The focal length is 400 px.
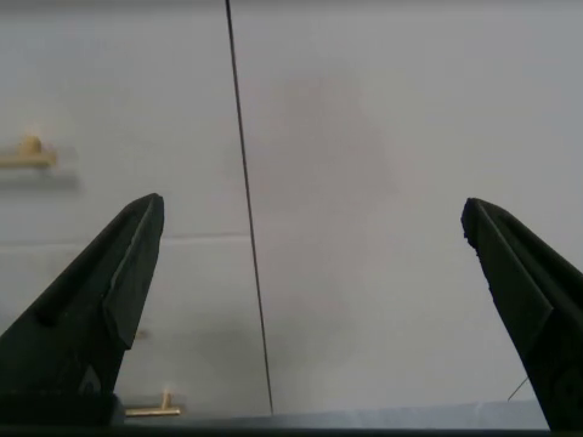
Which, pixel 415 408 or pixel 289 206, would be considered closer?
pixel 289 206

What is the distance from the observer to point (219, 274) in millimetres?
401

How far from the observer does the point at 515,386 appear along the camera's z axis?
2.358ft

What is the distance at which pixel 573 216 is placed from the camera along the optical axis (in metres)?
0.37

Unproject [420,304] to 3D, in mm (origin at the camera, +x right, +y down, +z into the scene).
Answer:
(155, 102, 475)

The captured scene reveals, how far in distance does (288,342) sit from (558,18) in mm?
438

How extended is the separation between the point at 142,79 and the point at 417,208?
9.53 inches

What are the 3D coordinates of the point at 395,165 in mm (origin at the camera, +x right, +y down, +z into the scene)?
(82, -42, 312)

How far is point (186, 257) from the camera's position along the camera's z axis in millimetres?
377

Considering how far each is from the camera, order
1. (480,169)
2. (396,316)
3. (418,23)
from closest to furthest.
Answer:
(418,23), (480,169), (396,316)

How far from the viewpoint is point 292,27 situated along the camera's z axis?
0.23 meters

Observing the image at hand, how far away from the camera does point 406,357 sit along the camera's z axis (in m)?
0.58

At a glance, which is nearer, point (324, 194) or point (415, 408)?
point (324, 194)

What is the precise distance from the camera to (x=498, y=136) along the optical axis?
296 millimetres

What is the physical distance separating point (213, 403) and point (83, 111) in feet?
1.86

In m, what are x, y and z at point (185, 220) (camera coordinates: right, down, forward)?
(-0.092, 0.001, 0.340)

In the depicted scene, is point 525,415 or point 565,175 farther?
point 525,415

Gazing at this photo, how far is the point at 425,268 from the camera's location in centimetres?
42.2

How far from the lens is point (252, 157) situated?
29.6cm

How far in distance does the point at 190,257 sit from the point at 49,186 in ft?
0.44

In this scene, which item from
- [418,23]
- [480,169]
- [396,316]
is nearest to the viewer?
[418,23]

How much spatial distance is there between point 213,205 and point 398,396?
1.851 ft

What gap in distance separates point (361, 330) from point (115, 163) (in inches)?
14.36
